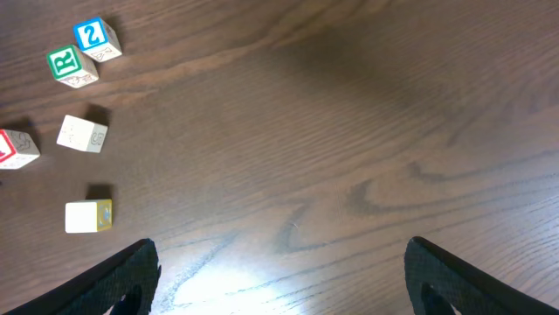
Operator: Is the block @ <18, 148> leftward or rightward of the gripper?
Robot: left
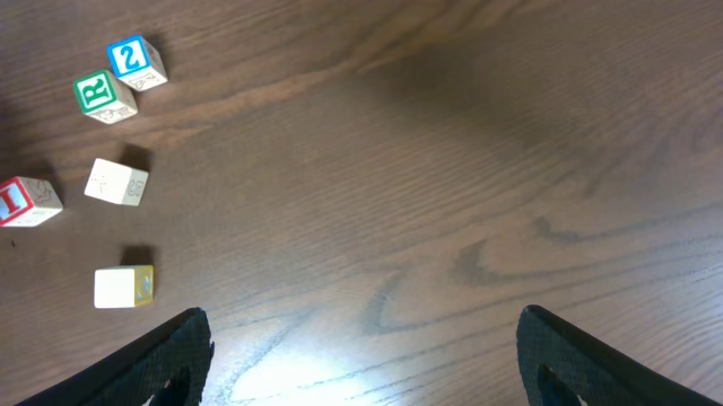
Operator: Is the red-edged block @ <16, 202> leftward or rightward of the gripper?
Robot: left
